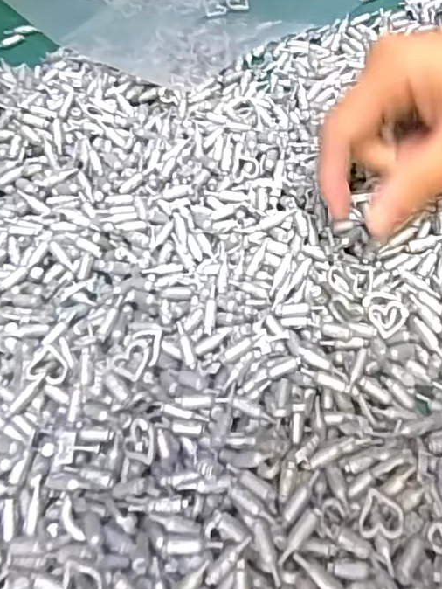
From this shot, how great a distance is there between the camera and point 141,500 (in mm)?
231

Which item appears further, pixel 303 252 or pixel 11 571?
pixel 303 252

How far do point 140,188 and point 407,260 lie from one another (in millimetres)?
134

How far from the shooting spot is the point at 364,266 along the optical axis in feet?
0.83

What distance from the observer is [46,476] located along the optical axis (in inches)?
9.39

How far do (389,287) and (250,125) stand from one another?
11.6cm

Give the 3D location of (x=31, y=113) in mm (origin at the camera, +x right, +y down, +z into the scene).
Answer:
(-99, -97, 306)

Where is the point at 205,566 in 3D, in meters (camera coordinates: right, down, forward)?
(-0.003, 0.084, 0.219)

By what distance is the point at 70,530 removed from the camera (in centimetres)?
22.8

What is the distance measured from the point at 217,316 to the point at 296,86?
13.7cm

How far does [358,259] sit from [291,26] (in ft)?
0.57

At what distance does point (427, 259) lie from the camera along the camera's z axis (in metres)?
0.25

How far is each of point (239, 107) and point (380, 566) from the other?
0.712ft

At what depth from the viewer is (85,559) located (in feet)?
0.72

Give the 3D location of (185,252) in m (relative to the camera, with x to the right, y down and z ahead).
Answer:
(-0.015, -0.021, 0.276)

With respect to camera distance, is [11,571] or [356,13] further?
[356,13]

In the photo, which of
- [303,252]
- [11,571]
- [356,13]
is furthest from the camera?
[356,13]

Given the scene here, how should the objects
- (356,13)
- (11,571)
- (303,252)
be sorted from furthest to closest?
1. (356,13)
2. (303,252)
3. (11,571)

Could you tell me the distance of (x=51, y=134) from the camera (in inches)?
12.12

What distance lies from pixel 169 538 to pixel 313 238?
4.96 inches

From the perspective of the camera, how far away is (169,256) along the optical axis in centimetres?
27.8

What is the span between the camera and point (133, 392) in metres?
0.25
